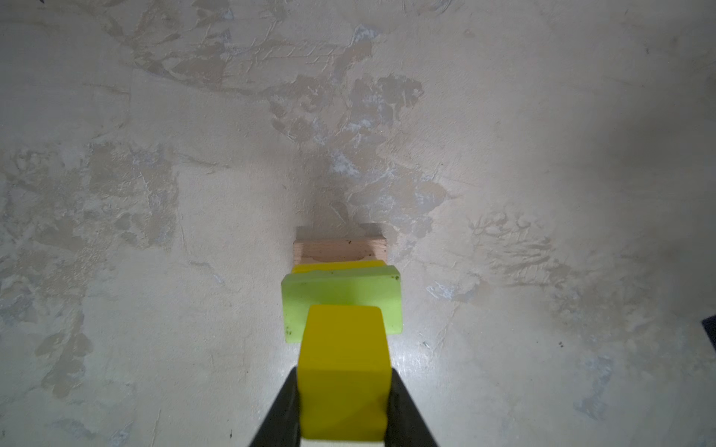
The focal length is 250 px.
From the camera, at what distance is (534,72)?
8.30 inches

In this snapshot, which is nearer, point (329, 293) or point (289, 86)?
point (329, 293)

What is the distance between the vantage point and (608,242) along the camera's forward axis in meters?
0.221

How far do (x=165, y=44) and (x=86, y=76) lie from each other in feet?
0.227

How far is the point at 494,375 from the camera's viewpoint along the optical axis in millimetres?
225

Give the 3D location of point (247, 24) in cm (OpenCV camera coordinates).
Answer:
(-7.8, -14.6, 20.3)

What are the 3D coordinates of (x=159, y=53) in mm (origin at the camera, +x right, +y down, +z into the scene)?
(-149, -123, 203)

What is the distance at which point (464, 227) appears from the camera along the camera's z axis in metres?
0.217

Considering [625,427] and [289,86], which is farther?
[625,427]

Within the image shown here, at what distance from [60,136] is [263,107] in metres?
0.168

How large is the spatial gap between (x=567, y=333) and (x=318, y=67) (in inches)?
12.15

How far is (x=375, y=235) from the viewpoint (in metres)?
0.215

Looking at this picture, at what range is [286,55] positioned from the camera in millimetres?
205

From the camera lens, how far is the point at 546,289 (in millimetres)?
222

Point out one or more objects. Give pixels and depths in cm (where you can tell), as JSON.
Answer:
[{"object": "yellow bar", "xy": [336, 266]}, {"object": "yellow cube", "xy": [343, 348], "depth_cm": 8.3}, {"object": "lime green bar", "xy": [340, 289], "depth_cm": 12.6}]

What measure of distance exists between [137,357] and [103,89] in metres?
0.213

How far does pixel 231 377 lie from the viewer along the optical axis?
0.720 ft

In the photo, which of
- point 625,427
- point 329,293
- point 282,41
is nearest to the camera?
point 329,293
